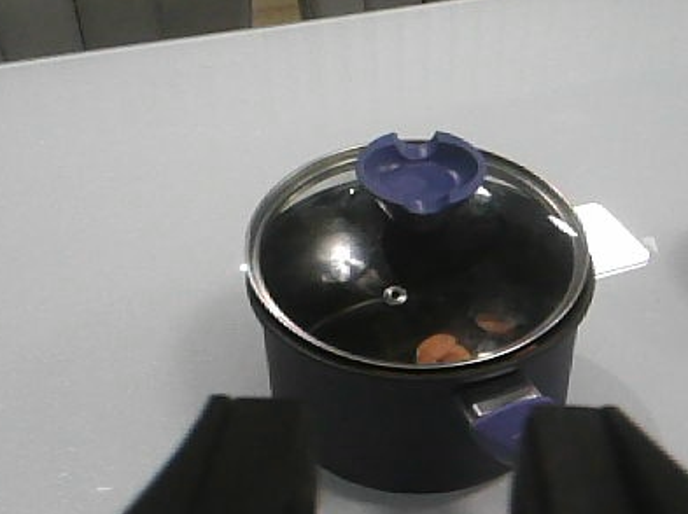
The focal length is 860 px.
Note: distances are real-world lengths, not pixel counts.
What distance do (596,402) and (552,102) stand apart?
1.235 feet

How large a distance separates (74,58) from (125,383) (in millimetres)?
480

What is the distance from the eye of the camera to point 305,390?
39.5cm

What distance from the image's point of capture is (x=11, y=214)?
64.3cm

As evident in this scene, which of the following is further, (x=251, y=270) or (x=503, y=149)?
(x=503, y=149)

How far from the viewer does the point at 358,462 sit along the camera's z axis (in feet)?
1.33

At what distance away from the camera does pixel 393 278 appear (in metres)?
0.40

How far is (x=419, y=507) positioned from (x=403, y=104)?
438 millimetres

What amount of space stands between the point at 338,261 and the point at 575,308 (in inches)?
4.48

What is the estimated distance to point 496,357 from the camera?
0.36 m

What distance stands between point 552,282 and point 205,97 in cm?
47.3

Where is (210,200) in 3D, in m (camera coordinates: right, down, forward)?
(-0.098, -0.042, 0.646)

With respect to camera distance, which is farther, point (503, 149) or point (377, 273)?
point (503, 149)

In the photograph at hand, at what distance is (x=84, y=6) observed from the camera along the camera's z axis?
51.91 inches

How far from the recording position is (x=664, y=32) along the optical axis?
0.87 m

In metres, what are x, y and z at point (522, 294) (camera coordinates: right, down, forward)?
(0.083, 0.018, 0.393)

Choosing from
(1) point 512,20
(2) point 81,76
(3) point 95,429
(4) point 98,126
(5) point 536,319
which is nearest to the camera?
(5) point 536,319

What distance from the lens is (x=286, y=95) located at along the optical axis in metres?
0.79

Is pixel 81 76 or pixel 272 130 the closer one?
pixel 272 130

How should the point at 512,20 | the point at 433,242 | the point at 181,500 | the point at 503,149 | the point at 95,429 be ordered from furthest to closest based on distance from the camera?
the point at 512,20
the point at 503,149
the point at 95,429
the point at 433,242
the point at 181,500

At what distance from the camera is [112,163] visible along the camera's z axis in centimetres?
69.8

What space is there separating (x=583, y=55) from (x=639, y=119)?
0.14 metres

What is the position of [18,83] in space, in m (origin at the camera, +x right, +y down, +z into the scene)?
(-0.298, -0.160, 0.827)
